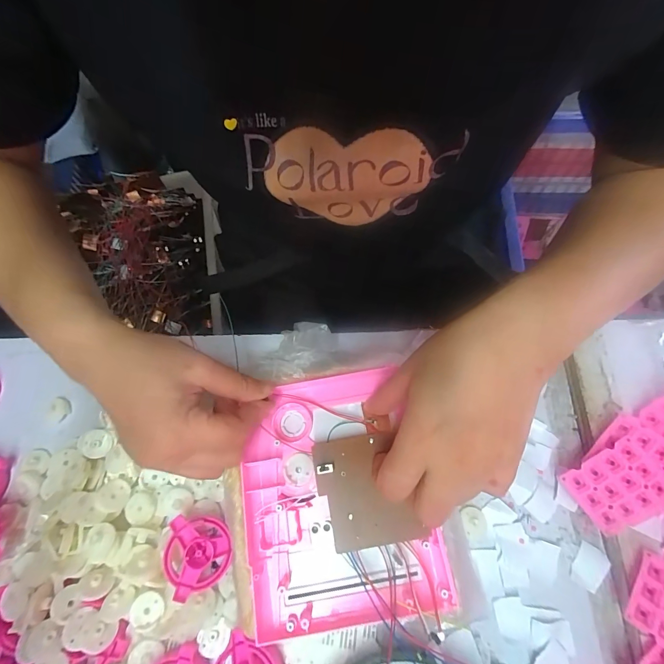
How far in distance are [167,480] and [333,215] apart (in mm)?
258

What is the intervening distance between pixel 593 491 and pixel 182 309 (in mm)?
619

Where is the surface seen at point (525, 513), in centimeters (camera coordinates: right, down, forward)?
(15.3, 14.4, 27.5)

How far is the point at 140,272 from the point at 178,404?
51.1 centimetres

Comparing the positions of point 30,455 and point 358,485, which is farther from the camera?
point 30,455

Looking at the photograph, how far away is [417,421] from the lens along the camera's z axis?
0.665 feet

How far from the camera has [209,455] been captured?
0.219m

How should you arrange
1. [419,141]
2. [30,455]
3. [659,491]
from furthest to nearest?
[30,455] → [659,491] → [419,141]

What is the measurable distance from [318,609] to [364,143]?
29.7cm

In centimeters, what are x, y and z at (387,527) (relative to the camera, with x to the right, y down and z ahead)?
(3.9, 13.6, 24.3)

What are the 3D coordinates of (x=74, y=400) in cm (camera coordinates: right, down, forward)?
(-23.8, 6.4, 32.1)

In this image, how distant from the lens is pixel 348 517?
24.6 cm

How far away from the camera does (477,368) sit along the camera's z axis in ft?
0.630

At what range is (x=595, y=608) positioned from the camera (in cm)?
25.3

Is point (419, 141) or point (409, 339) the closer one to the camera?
point (419, 141)

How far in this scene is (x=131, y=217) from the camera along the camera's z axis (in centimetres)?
66.0

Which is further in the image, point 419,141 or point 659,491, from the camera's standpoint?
point 659,491

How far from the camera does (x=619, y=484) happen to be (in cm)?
25.1

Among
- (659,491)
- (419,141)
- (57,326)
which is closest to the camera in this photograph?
(419,141)

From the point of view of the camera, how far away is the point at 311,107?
0.200 metres

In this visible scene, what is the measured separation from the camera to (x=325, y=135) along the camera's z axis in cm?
20.5

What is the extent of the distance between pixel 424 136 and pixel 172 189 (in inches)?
27.19

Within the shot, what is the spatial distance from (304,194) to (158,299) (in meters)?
0.500
